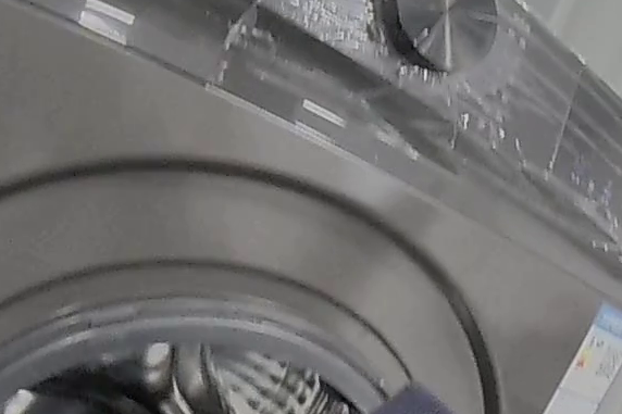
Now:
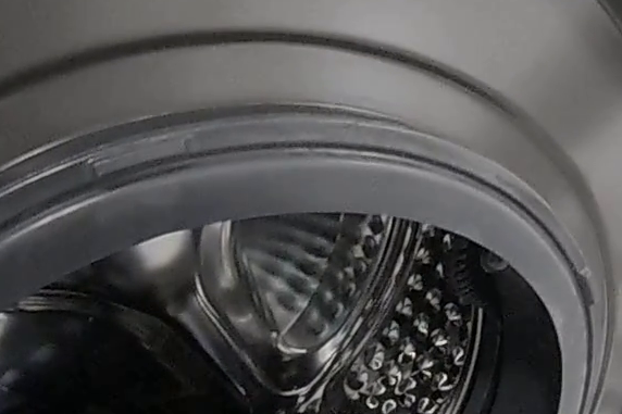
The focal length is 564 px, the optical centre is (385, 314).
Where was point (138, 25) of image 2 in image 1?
[116, 261]
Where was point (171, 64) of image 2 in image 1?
[129, 277]
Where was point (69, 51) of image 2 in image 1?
[86, 271]
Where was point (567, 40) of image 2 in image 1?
[341, 254]
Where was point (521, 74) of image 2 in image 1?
[313, 274]
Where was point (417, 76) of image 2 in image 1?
[249, 280]
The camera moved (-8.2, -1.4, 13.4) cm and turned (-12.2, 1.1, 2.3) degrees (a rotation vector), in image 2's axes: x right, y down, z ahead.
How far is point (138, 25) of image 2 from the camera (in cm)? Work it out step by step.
Same point in image 1: (116, 261)
Lens distortion: too large to triangulate
Depth ≈ 9.6 cm
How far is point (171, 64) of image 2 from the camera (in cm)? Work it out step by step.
Same point in image 1: (129, 277)
Lens distortion: too large to triangulate
Depth ≈ 10.3 cm
